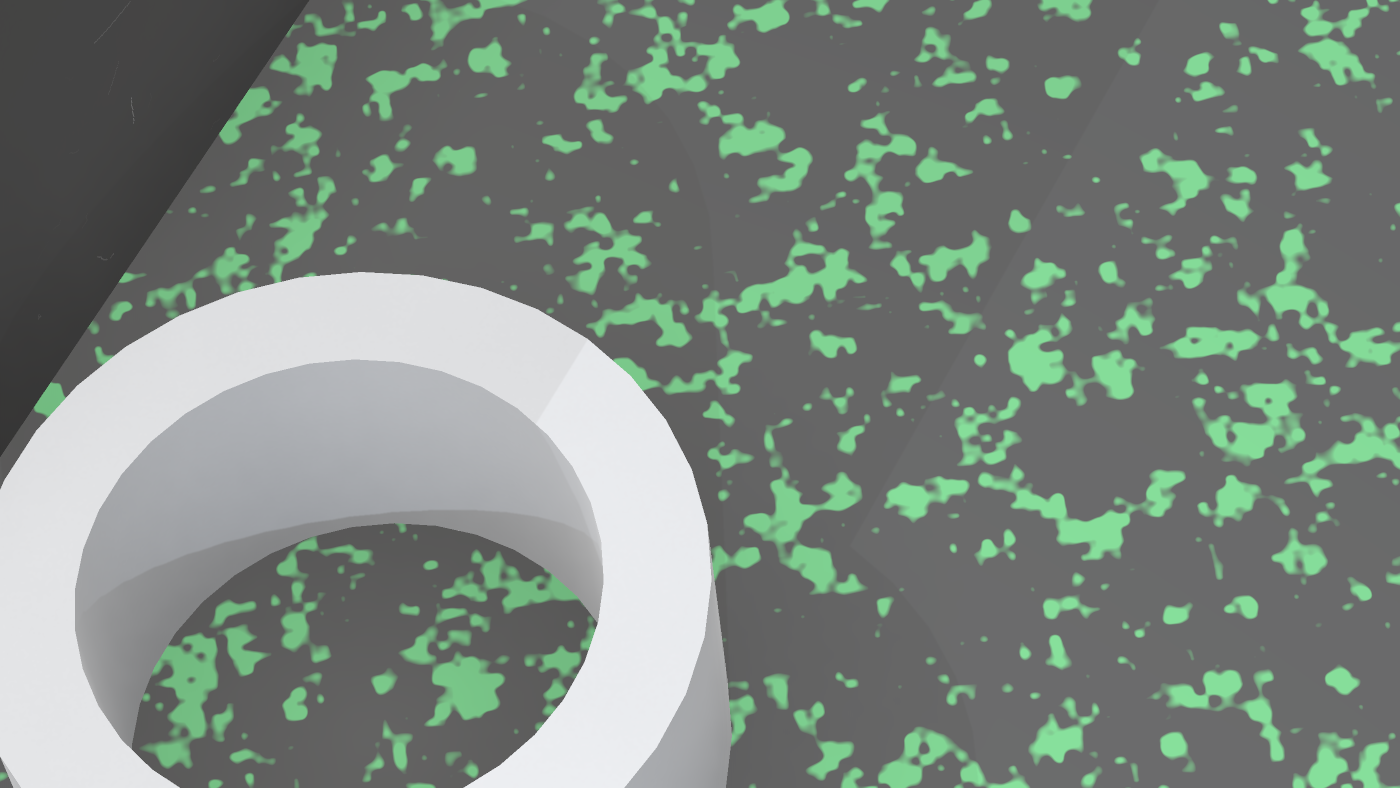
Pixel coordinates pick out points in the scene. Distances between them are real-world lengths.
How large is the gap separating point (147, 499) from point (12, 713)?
45mm

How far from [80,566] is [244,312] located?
0.05 m

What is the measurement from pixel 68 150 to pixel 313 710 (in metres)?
0.09

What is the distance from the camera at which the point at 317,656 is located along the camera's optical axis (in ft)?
2.32

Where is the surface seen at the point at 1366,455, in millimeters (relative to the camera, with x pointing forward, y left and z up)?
(714, -103, -10)

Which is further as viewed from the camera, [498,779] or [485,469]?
[485,469]

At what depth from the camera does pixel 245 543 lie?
71.2cm

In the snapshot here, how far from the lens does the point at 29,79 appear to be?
0.69 metres

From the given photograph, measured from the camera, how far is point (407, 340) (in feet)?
2.23

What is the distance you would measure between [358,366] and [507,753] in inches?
2.53

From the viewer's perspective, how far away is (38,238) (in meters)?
0.71

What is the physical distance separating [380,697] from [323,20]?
0.424ft

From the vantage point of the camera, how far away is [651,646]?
2.133ft

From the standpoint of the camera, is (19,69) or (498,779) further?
(19,69)

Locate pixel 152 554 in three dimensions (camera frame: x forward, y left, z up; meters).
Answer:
(0.692, 0.082, -0.024)

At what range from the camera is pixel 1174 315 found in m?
0.73

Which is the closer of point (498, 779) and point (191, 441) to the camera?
point (498, 779)

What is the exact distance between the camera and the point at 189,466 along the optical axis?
0.69 metres

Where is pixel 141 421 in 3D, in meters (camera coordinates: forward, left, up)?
(0.676, 0.082, -0.004)

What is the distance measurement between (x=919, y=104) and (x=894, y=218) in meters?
0.02

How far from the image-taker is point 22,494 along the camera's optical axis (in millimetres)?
670
